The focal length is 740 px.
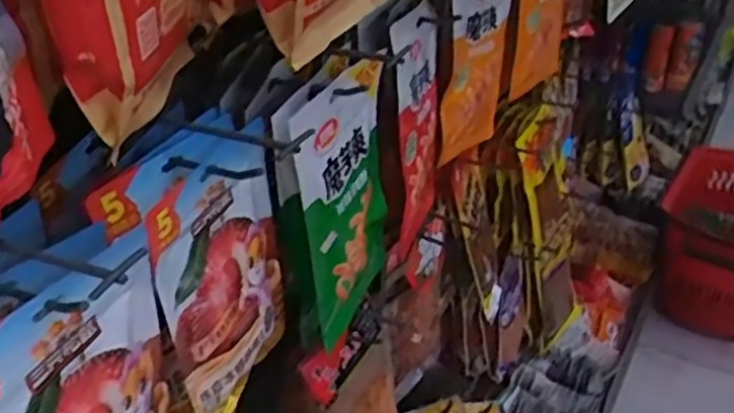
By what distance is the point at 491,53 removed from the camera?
0.859 m

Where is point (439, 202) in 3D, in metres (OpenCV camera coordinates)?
(0.089, -0.004, 0.908)

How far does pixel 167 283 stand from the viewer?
498 mm

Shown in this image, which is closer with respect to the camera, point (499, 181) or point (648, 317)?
point (499, 181)

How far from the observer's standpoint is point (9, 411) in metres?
0.393

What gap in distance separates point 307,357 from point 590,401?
0.871m

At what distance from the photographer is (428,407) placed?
52.29 inches

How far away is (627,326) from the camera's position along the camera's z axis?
1.570 metres

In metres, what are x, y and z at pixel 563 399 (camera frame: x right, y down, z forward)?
(0.368, 0.362, 1.411)

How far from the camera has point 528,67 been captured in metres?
1.023

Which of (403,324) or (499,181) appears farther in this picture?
(499,181)

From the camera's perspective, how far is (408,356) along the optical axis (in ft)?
3.195

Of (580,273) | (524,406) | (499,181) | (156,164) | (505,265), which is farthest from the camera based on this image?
(580,273)

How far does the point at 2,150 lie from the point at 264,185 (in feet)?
0.834

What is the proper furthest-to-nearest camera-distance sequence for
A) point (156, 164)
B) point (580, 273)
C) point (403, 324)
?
point (580, 273), point (403, 324), point (156, 164)

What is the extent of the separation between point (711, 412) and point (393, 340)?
1094 mm

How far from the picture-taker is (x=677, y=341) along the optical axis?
1631 millimetres

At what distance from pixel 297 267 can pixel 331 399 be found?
170 millimetres

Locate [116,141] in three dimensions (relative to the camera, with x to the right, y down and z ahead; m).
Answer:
(-0.145, -0.038, 0.427)

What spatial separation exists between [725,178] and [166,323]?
1.421 metres

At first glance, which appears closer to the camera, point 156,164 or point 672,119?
point 156,164

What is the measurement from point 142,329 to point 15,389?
0.331 feet

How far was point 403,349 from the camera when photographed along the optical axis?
3.166 feet
